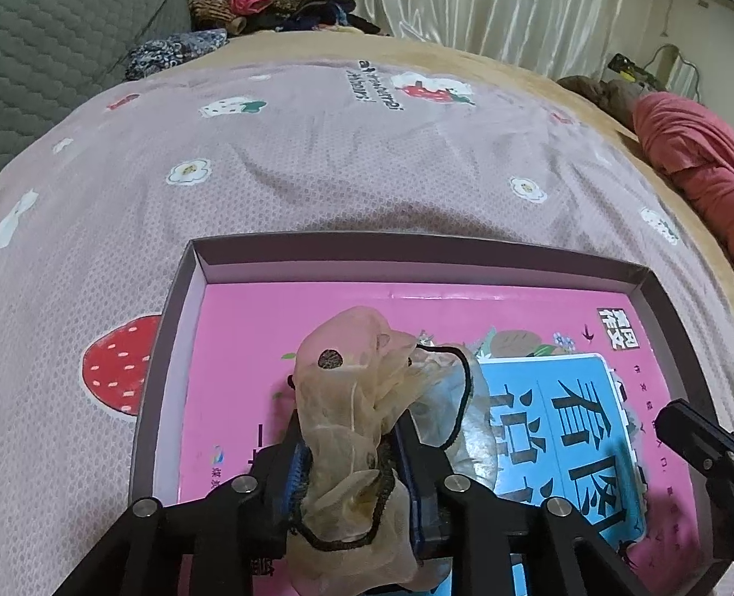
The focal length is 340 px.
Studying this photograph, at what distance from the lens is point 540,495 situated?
11.7cm

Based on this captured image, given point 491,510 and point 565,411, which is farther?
point 565,411

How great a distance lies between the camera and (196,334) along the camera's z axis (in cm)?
14.4

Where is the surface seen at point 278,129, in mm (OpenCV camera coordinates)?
(-78, -155, 271)

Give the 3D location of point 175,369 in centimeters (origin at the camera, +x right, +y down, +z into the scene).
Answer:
(-8.0, 2.8, 12.2)

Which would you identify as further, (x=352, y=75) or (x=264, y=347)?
(x=352, y=75)

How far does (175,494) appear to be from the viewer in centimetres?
9.9

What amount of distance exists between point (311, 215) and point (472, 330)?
0.113 metres

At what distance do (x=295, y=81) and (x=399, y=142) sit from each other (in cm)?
22.9

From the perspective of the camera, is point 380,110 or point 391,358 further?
point 380,110

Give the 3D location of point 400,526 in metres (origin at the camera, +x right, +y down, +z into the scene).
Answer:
(0.009, 0.058, 0.072)

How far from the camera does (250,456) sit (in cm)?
11.7

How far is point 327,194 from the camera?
0.209 metres

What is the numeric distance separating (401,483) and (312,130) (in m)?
0.285

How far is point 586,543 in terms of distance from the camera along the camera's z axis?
47 mm

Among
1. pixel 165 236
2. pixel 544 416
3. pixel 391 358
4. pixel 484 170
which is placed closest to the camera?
pixel 391 358

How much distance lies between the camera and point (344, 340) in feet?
0.380

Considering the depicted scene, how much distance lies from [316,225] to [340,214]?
0.051 feet

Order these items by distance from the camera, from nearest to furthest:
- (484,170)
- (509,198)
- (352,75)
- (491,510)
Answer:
(491,510), (509,198), (484,170), (352,75)

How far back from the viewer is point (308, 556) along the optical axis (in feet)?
0.229

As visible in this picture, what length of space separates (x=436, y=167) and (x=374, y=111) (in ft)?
0.430

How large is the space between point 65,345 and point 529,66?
2.878m

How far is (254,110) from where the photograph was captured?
0.301m
